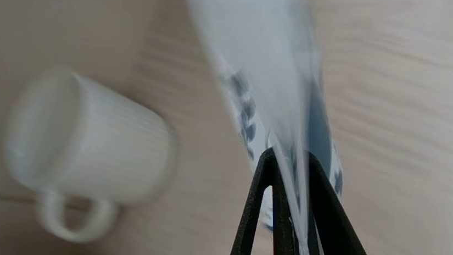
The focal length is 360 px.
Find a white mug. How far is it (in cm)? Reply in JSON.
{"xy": [91, 145], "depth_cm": 26.2}
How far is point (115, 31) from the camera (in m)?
0.362
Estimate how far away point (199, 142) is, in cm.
31.4
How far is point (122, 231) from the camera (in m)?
0.341
